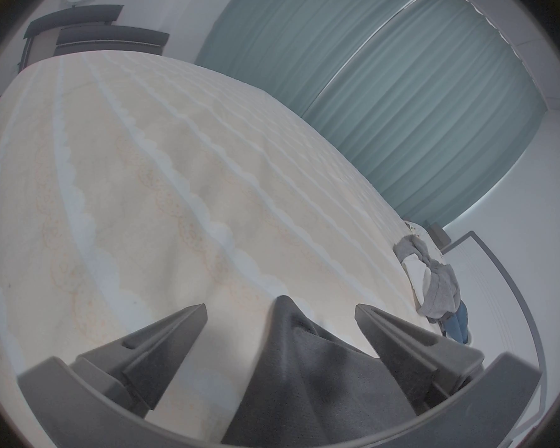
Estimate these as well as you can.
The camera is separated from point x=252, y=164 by 204 millimeters.
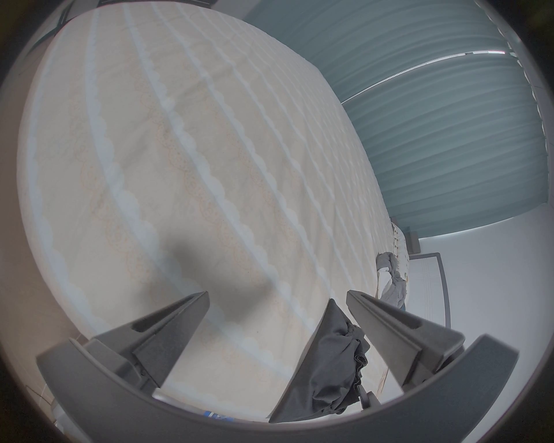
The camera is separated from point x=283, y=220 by 199 millimeters.
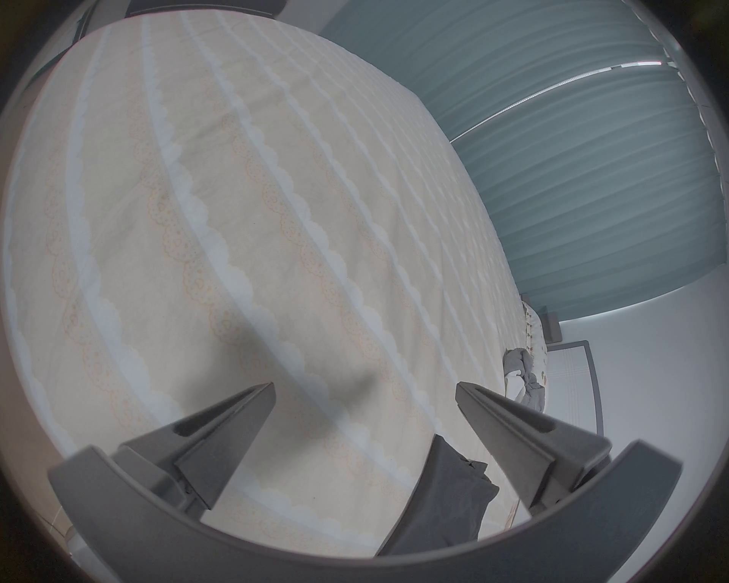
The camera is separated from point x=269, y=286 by 122 millimeters.
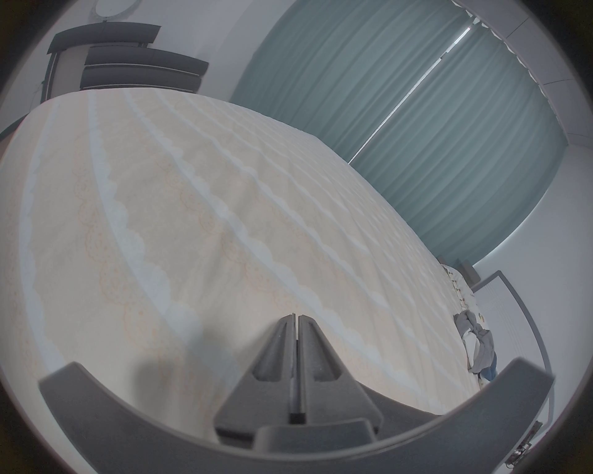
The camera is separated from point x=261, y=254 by 128 millimeters.
